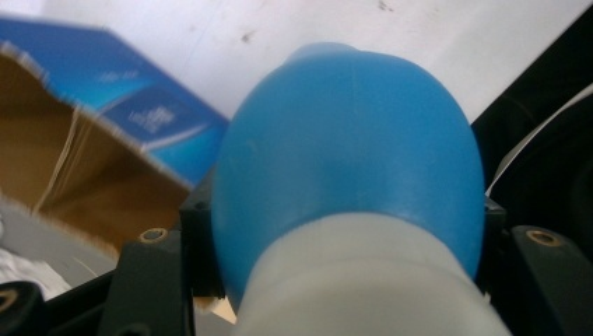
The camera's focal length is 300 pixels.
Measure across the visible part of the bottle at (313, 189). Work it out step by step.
Real span ≈ 7.5 cm
Endpoints: (214, 190), (482, 188)
Apparent span = √((482 − 214)² + (190 − 188)²) = 268 px
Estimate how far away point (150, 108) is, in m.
0.255
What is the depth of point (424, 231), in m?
0.070
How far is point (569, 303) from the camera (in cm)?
6.3
